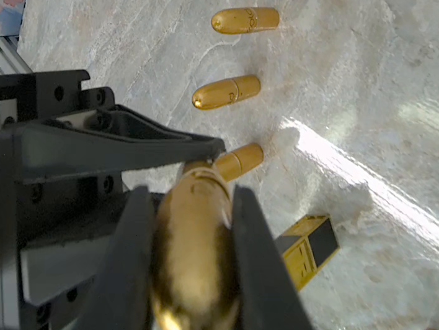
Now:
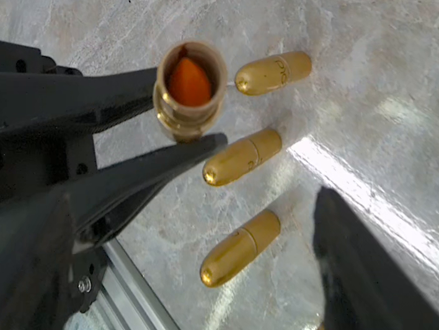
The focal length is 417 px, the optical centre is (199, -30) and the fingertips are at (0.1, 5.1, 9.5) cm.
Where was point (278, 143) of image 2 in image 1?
[257, 84]
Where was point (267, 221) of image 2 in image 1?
[251, 150]
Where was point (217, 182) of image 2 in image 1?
[203, 106]
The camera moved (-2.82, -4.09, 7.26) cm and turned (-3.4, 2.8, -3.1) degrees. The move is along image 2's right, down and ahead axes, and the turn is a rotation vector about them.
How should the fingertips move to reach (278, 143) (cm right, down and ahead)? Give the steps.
Match in image 1: (257, 84)
Lens distortion: small
With the camera's turn undone = (257, 84) rotated by (3.4, -2.8, 3.1) degrees = (230, 60)
Shift in y = 60 - 143 = -83 px
Pixels from centre = 60 - (-30) = 90 px
Depth = (focal length × move down - pixels from centre × move ahead) / shift = (417 × (-4.09) - 90 × 7.26) / (-83) = (-1705.53 - 653.4) / (-83) = -2358.93 / (-83) = 28.4 cm
Right of the camera ≈ 5.4 cm
Down from the camera ≈ 11.0 cm
Offset = (right, down, depth) - fingertips = (5.4, 11.0, 28.4) - (0.1, 5.1, 9.5) = (5.3, 5.9, 18.9) cm
Would closing now pinch that exact spot? no
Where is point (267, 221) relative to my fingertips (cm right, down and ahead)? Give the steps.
Match in image 1: (251, 150)
Lens distortion: small
With the camera's turn undone = (251, 150) rotated by (3.4, -2.8, 3.1) degrees = (221, 123)
Shift in y = 123 - 221 = -98 px
Pixels from centre = 123 - (-30) = 153 px
Depth = (focal length × move down - pixels from centre × move ahead) / shift = (417 × (-4.09) - 153 × 7.26) / (-98) = (-1705.53 - 1110.78) / (-98) = -2816.31 / (-98) = 28.7 cm
Right of the camera ≈ 4.8 cm
Down from the camera ≈ 16.1 cm
Offset = (right, down, depth) - fingertips = (4.8, 16.1, 28.7) - (0.1, 5.1, 9.5) = (4.7, 11.0, 19.2) cm
Would closing now pinch that exact spot? no
